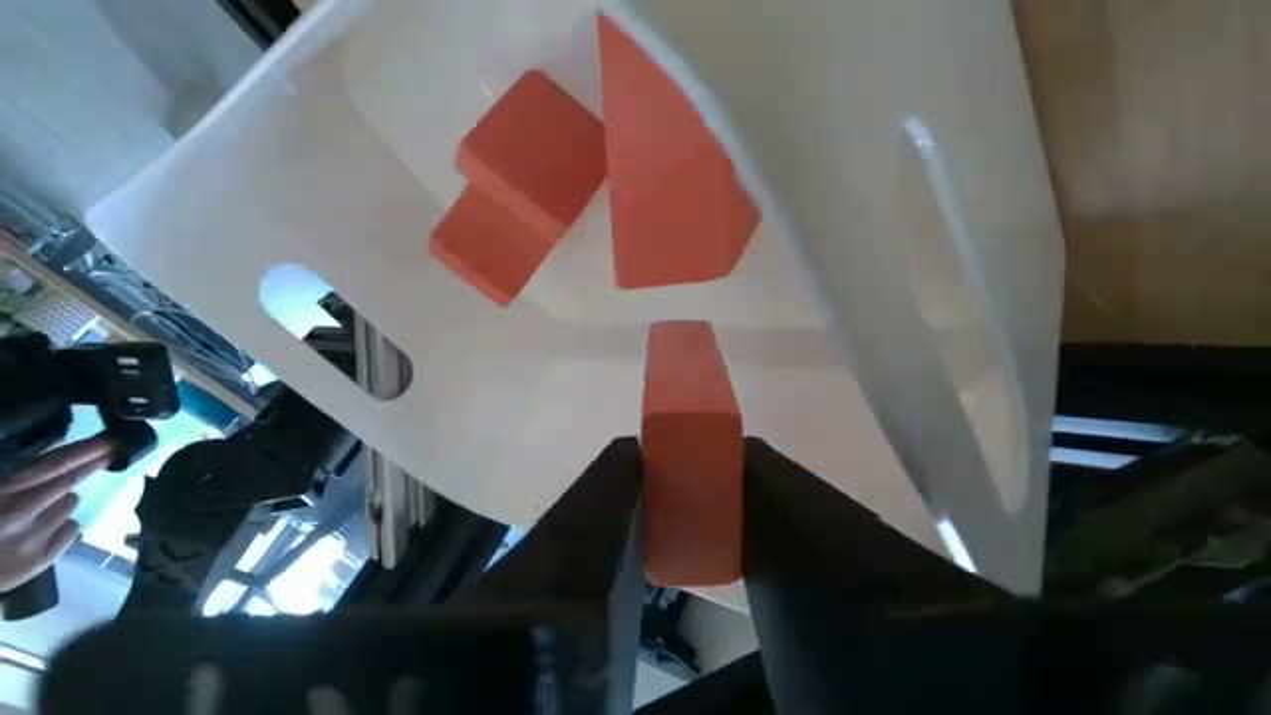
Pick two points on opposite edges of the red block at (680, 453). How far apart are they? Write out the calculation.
Real size ~ 1.4 cm
Edge pixels: (642, 453), (741, 453)
Size in the image = 741 - 642 = 99 px
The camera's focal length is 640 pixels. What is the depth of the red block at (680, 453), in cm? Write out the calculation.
Distance from the camera = focal length * real size / size in the image = 640 * 1.4 / 99 = 9.1 cm
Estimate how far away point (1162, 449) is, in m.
0.133
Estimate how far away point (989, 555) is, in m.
0.086
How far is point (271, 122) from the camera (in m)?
0.175
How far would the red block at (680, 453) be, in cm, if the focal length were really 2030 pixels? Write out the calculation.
Distance from the camera = focal length * real size / size in the image = 2030 * 1.4 / 99 = 28.7 cm
